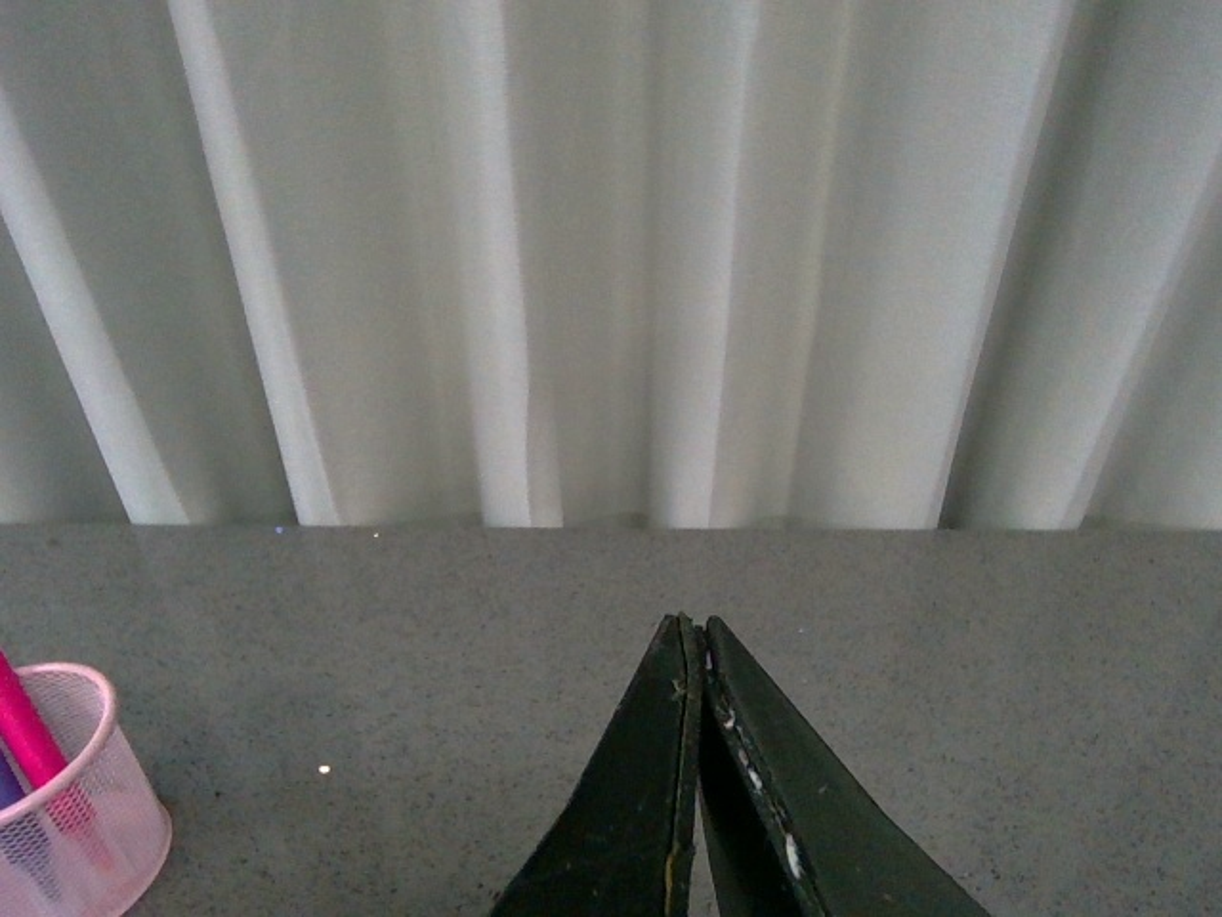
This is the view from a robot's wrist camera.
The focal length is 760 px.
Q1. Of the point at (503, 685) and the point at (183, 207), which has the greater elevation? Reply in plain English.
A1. Of the point at (503, 685) and the point at (183, 207), the point at (183, 207) is higher.

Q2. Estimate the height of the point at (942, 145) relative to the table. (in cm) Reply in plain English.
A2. Measured up from the table, the point at (942, 145) is at 28.8cm.

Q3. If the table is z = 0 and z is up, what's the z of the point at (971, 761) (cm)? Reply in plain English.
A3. Relative to the table, the height of the point at (971, 761) is 0.0cm.

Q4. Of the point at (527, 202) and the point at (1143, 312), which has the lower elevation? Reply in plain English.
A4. Of the point at (527, 202) and the point at (1143, 312), the point at (1143, 312) is lower.

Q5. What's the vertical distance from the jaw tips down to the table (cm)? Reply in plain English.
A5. The fingertips are 28.1cm off the table.

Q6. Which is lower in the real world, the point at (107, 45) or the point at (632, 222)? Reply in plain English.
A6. Of the point at (107, 45) and the point at (632, 222), the point at (632, 222) is lower.

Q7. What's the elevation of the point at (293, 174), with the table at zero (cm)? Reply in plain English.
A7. The point at (293, 174) is 27.3cm above the table.

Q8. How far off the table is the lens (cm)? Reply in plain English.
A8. The camera is 35.0cm above the table.

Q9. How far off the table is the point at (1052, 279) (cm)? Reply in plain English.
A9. Relative to the table, the height of the point at (1052, 279) is 20.1cm.

